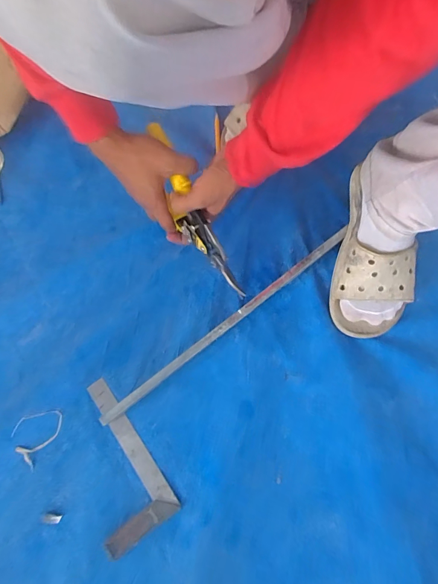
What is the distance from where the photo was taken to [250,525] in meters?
0.45

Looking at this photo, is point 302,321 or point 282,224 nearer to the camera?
point 302,321

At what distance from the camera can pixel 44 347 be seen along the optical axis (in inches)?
20.73

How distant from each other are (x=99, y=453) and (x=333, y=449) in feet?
1.04

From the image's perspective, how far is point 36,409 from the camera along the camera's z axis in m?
0.49

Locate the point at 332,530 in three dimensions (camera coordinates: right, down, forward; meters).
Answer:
(0.141, 0.298, 0.439)

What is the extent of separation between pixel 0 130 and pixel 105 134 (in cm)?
37.3

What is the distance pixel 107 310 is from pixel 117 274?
6.2 centimetres

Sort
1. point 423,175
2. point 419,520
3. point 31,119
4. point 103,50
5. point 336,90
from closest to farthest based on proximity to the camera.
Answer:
point 103,50 < point 336,90 < point 423,175 < point 419,520 < point 31,119

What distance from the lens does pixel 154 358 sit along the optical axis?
1.696ft

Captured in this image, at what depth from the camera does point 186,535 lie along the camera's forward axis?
44.1 centimetres

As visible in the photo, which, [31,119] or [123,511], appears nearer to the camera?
[123,511]

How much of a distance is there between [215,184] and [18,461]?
450 mm

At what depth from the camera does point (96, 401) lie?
50.0 centimetres

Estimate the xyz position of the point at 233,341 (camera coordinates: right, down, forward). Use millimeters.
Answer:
(21, 73, 516)

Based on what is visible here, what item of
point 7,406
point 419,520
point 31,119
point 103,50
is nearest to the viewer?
point 103,50

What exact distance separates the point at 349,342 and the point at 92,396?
1.237ft

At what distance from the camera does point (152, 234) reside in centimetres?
57.5

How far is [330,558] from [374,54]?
541 millimetres

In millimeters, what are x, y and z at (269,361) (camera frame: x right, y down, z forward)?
(73, 100, 505)

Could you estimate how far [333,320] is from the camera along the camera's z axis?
51.0 cm

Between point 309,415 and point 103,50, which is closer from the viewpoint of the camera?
point 103,50

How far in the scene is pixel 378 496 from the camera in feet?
1.44
